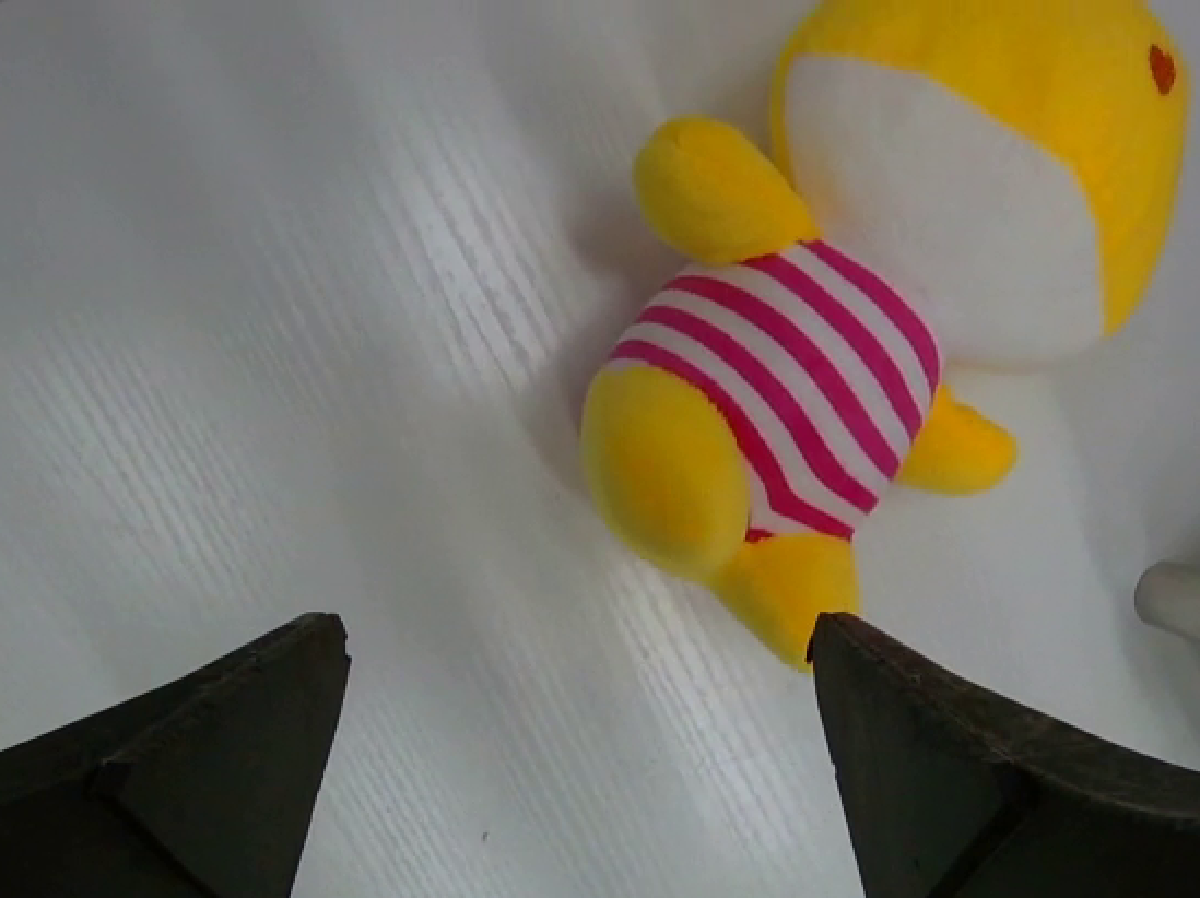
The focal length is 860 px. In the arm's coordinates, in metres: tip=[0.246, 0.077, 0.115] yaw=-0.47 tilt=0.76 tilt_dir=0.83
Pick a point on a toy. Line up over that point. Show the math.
Toy: pixel (962, 202)
Spot straight below the gripper: (502, 536)
Gap right in the image ≈ 0.089 m
Gap up in the image ≈ 0.081 m
Image right, in the arm's axes = (cos(yaw), sin(yaw)) = (cos(-0.47), sin(-0.47)) = (0.892, -0.453)
Image up, in the arm's axes = (-sin(yaw), cos(yaw)) = (0.453, 0.892)
Move = gap right · image right + gap up · image up = 0.089 · (0.892, -0.453) + 0.081 · (0.453, 0.892) = (0.116, 0.032) m
Goal = tip + move = (0.246, 0.077) + (0.116, 0.032) = (0.362, 0.109) m
Length of the move = √(0.116² + 0.032²) = 0.120 m
Already lined up (within 0.02 m)? 0.120 ≥ 0.02, so no
